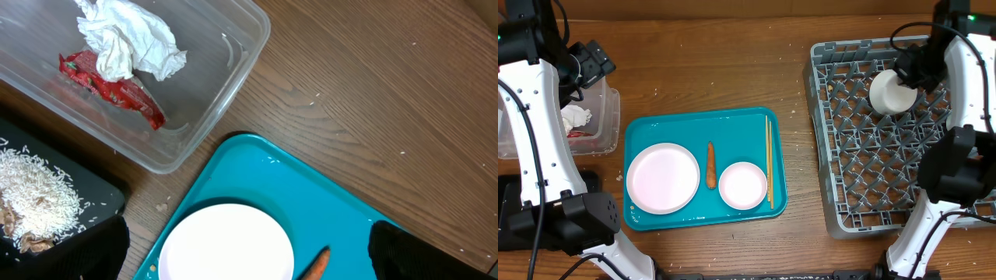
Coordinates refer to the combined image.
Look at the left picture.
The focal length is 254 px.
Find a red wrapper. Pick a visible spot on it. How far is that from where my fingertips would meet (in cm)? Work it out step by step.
Where the fingertips would meet: pixel (247, 229), depth ≈ 9.5 cm
Red wrapper: pixel (118, 93), depth ≈ 29.2 cm
Ahead = object depth − fingertip depth = 29.2 − 9.5 = 19.7 cm
Right of the fingertips ≈ -15.2 cm
Down from the fingertips ≈ -8.8 cm
Distance = √(ahead² + right² + down²) = √(19.7² + (-15.2)² + (-8.8)²) = 26.4 cm
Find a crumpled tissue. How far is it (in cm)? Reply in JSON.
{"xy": [128, 39], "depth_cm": 27.9}
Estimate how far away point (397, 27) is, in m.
0.360
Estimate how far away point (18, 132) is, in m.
0.316
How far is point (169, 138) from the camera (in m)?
0.337
